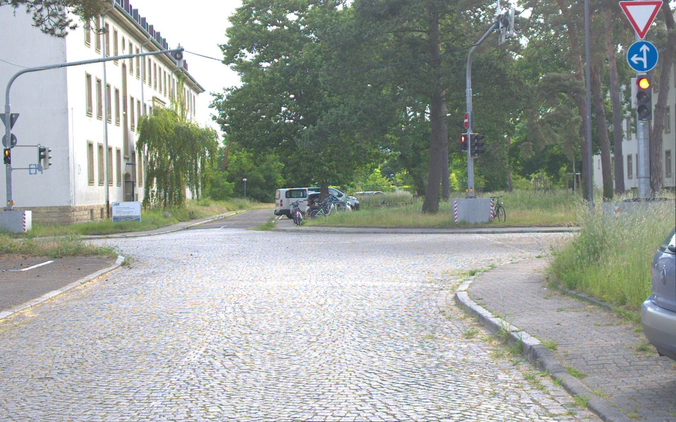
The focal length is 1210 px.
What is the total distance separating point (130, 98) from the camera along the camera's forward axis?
7067cm

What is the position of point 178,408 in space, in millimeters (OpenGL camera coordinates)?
(-1131, -1437, -8654)

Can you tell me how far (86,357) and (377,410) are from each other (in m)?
4.03

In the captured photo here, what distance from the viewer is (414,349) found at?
11.7 metres

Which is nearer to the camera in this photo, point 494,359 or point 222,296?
point 494,359

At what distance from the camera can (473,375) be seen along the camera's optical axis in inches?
397

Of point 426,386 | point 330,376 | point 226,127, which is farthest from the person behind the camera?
point 226,127

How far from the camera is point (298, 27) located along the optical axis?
64784 mm

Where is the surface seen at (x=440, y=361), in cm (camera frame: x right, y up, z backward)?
(95, -139, -1086)

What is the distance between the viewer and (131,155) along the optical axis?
232 feet

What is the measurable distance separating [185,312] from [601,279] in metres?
5.31

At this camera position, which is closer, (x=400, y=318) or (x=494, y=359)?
(x=494, y=359)

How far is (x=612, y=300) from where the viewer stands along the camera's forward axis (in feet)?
45.9

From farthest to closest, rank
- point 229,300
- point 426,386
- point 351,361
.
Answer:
point 229,300
point 351,361
point 426,386

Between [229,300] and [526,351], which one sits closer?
[526,351]

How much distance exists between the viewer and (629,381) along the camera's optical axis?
9675mm

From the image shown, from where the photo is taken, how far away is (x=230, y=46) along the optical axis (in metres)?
65.4

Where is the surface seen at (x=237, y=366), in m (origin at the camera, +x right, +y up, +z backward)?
(-0.87, -1.40, -10.61)

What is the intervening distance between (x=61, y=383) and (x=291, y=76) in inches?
2079

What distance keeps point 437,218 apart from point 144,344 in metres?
34.0

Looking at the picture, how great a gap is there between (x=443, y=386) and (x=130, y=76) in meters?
63.5

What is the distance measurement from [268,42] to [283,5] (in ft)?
8.77

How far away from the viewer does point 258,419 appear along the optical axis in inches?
319
